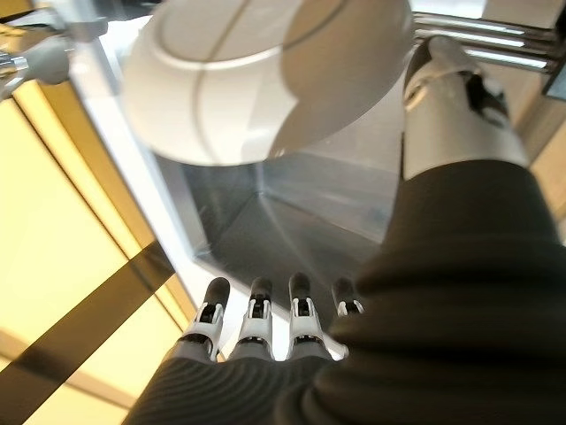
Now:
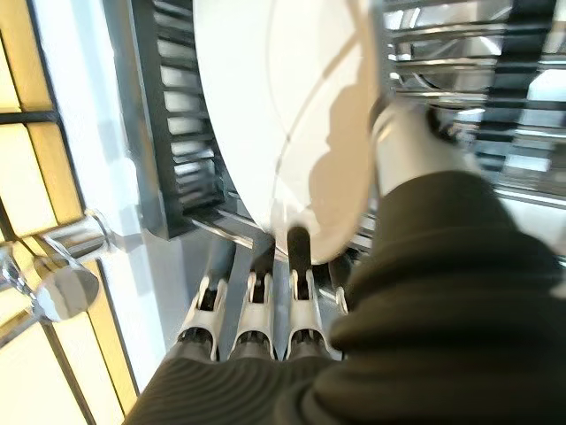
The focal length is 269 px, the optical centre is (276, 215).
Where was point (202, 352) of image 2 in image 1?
on the gripper
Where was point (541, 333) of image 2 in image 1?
on the gripper
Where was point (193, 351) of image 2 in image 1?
on the gripper
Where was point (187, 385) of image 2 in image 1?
on the gripper
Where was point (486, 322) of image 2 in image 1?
on the gripper
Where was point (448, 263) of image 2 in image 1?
on the gripper
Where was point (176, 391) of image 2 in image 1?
on the gripper
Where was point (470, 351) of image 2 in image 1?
on the gripper
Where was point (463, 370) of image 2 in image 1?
on the gripper
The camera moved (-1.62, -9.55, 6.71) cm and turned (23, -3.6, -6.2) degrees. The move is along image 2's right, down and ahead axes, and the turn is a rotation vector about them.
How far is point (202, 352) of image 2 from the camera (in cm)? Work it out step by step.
In image 1: it moves with the camera, so can't triangulate
Depth by eye ≈ 8.8 cm
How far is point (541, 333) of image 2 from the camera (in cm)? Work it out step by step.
In image 1: it moves with the camera, so can't triangulate
Depth by eye ≈ 4.1 cm
